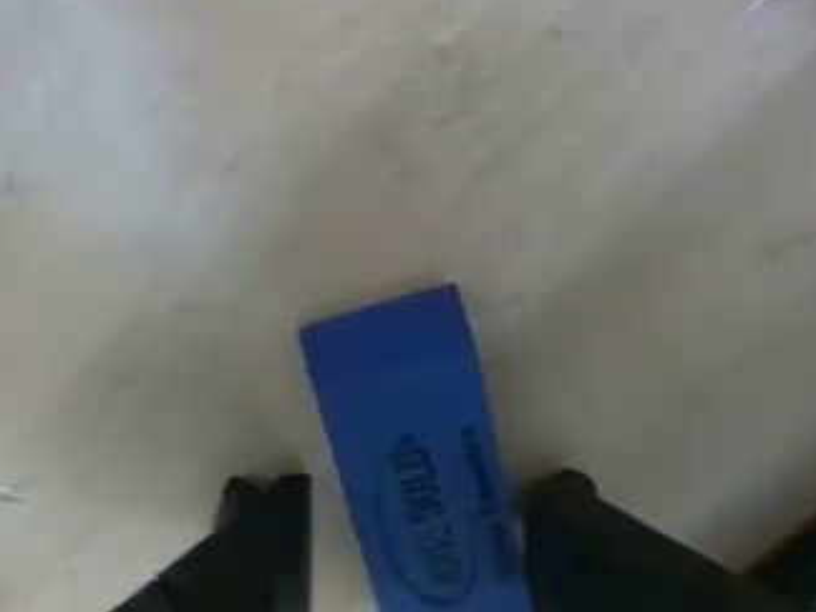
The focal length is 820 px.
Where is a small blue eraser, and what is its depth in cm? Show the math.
Pixel: (419, 497)
Edge pixels: (348, 508), (500, 463)
Size in the image = sqrt((500 - 348)**2 + (508 - 463)**2) = 159 px
Physical size ~ 1.9 cm
Depth = focal length * physical size / size in the image = 820 * 1.9 / 159 = 9.8 cm
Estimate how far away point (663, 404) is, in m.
0.10
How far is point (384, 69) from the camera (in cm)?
8.9
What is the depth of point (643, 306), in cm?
10.0
